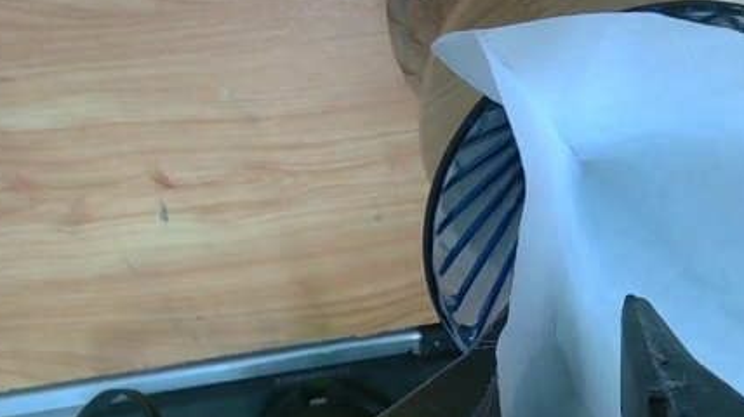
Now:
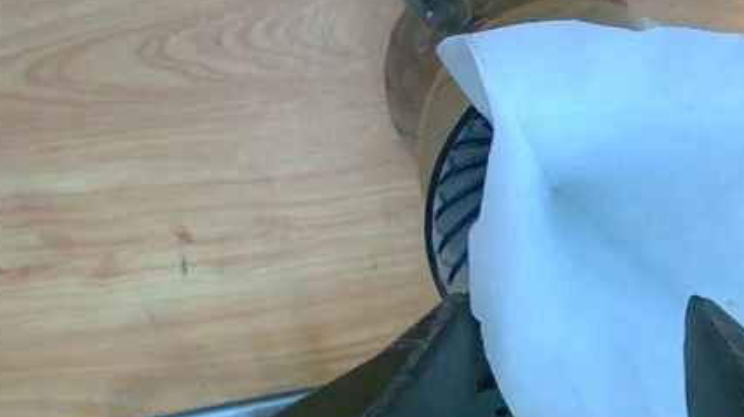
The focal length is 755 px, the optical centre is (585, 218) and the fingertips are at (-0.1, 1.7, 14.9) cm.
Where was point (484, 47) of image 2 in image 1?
[499, 46]
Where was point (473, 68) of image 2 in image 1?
[485, 67]
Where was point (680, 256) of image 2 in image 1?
out of view
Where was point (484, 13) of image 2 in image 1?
out of view
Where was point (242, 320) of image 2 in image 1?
[233, 272]
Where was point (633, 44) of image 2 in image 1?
[700, 42]
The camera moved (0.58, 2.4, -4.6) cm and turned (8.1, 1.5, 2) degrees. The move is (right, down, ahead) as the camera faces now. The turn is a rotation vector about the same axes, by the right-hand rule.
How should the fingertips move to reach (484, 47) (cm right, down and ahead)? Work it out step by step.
In image 1: (499, 46)
Lens distortion: small
Corrected for the turn = (499, 46) rotated by (-8.1, -1.5, -2) degrees = (477, 158)
Parallax in y = 158 - 47 = 111 px
Pixels from centre = 158 - 218 = -60 px
Depth = (focal length × move down - pixels from centre × move ahead) / parallax = (755 × 2.4 - (-60) × (-4.6)) / 111 = (1812 - 276) / 111 = 1536 / 111 = 13.8 cm
Right of the camera = (x - centre x) × depth / focal length = (484 - 585) × 13.8 / 755 = -1.8 cm
Down from the camera = (y - centre y) × depth / focal length = (47 - 218) × 13.8 / 755 = -3.1 cm
Offset = (right, down, depth) - fingertips = (-1.8, -3.1, 13.8) - (-0.1, 1.7, 14.9) = (-1.7, -4.8, -1.1) cm
Between the fingers? no
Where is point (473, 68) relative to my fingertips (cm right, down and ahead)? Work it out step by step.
In image 1: (485, 67)
Lens distortion: small
Corrected for the turn = (485, 67) rotated by (-8.1, -1.5, -2) degrees = (463, 179)
Parallax in y = 179 - 68 = 111 px
Pixels from centre = 179 - 218 = -39 px
Depth = (focal length × move down - pixels from centre × move ahead) / parallax = (755 × 2.4 - (-39) × (-4.6)) / 111 = (1812 - 179.4) / 111 = 1632.6 / 111 = 14.7 cm
Right of the camera = (x - centre x) × depth / focal length = (473 - 585) × 14.7 / 755 = -2.2 cm
Down from the camera = (y - centre y) × depth / focal length = (68 - 218) × 14.7 / 755 = -2.9 cm
Offset = (right, down, depth) - fingertips = (-2.2, -2.9, 14.7) - (-0.1, 1.7, 14.9) = (-2.1, -4.6, -0.2) cm
Between the fingers? no
